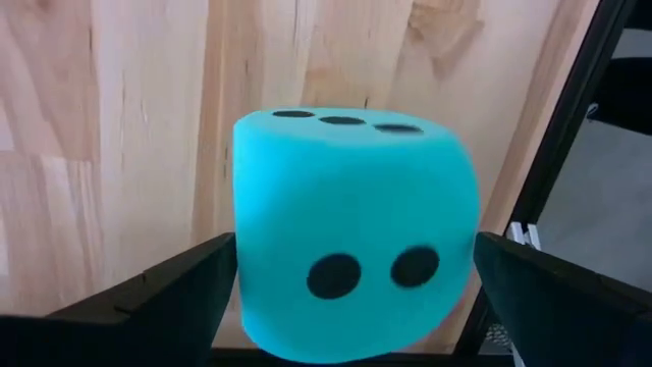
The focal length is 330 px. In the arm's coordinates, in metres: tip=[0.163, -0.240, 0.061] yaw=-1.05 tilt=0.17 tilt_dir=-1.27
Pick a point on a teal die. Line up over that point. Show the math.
Teal die: at (351, 215)
Where the gripper would land: (359, 243)
Error right in the picture ≈ -0.006 m
Error up in the picture ≈ 0.018 m
Picture right, in the arm's axes = (cos(yaw), sin(yaw)) = (cos(-1.05), sin(-1.05)) = (0.498, -0.867)
Picture up, in the arm's axes = (-sin(yaw), cos(yaw)) = (0.867, 0.498)
Move = error right × picture right + error up × picture up = -0.006 × (0.498, -0.867) + 0.018 × (0.867, 0.498) = (0.013, 0.014) m
New position = tip + move = (0.163, -0.240) + (0.013, 0.014) = (0.176, -0.226) m
Distance to move = √(0.013² + 0.014²) = 0.019 m
Lined up before the move (within 0.02 m)? 0.019 < 0.02, so yes
